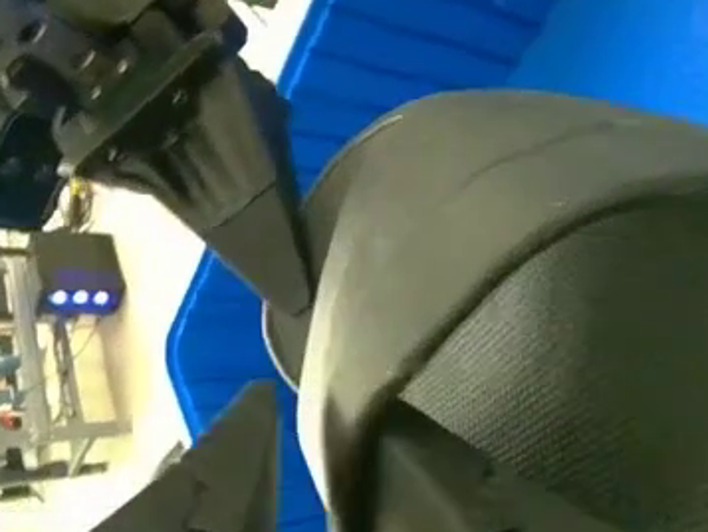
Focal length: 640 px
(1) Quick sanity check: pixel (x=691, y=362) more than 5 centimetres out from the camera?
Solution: Yes.
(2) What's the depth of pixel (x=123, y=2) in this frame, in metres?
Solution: 0.194 metres.
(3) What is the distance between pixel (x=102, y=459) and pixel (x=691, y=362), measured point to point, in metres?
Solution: 4.184 metres.
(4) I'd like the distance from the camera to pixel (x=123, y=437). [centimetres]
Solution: 351.4 centimetres.
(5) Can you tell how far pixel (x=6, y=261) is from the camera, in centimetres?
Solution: 373.1 centimetres.
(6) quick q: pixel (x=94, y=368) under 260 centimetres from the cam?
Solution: No.
